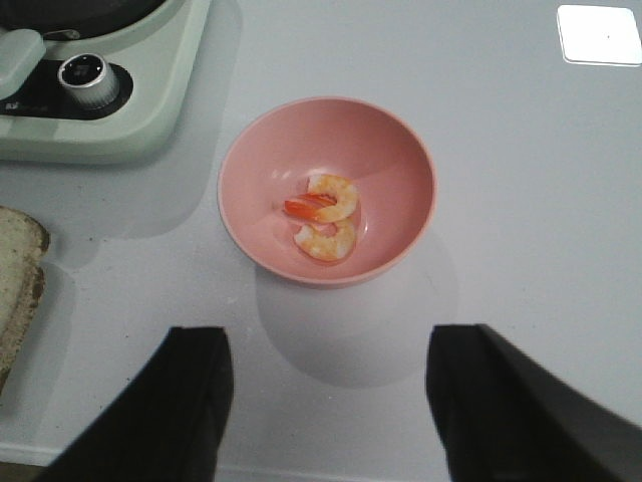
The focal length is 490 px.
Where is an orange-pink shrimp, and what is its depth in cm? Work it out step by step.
Location: (331, 191)
Endpoints: (298, 198), (357, 198)
Apparent size = 357 - 298 = 59 px
Physical size ≈ 4.2 cm
Depth = focal length × physical size / apparent size = 490 × 4.2 / 59 = 34.9 cm
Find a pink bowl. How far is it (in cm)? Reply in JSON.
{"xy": [348, 138], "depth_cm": 34.7}
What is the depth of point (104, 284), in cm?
34.1
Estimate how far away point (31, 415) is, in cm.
30.4
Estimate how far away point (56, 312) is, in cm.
33.3
